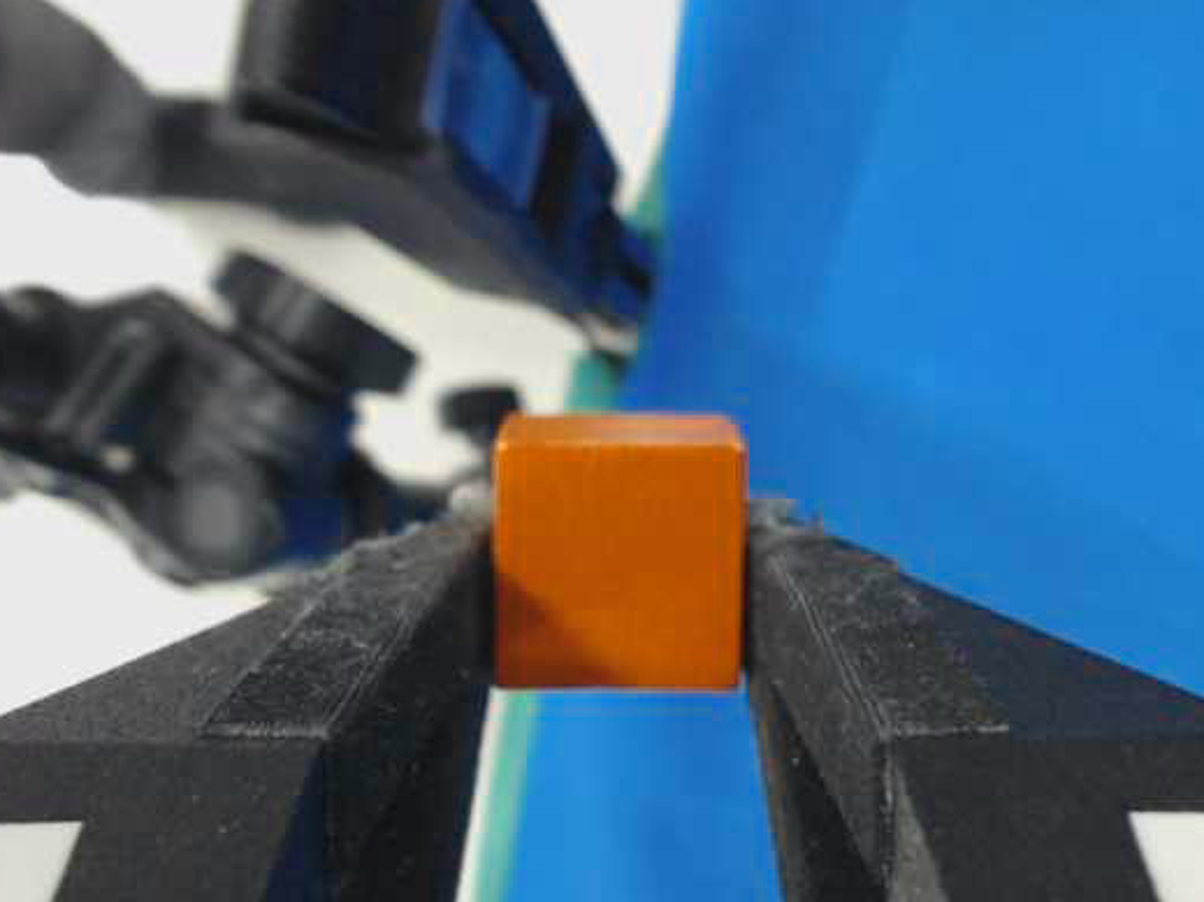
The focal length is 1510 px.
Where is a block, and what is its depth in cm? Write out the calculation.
Location: (620, 520)
Opposite edges: (495, 551), (743, 551)
Apparent span = 743 - 495 = 248 px
Real span ≈ 2.5 cm
Distance = focal length · real span / apparent span = 1510 · 2.5 / 248 = 15.2 cm
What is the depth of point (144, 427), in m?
0.286
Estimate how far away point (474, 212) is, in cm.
21.6
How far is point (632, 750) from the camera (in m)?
0.409
